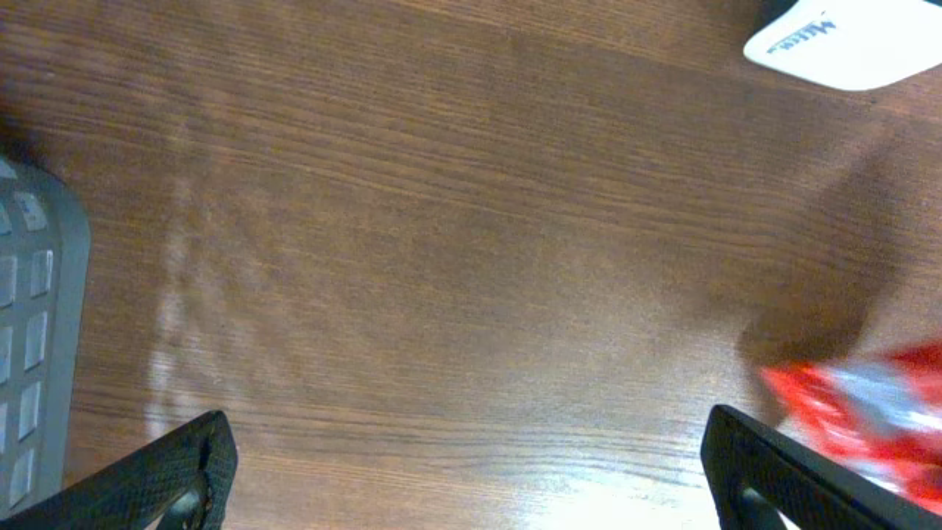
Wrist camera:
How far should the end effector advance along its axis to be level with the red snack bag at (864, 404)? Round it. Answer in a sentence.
Looking down the gripper's axis, the fingertips are behind the red snack bag by 17 cm.

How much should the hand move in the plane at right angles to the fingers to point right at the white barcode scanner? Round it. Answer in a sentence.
To point right at the white barcode scanner, I need to shift 20 cm to the right and 7 cm up.

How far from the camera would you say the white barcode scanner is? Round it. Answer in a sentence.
The camera sees the white barcode scanner at a depth of 25 cm.

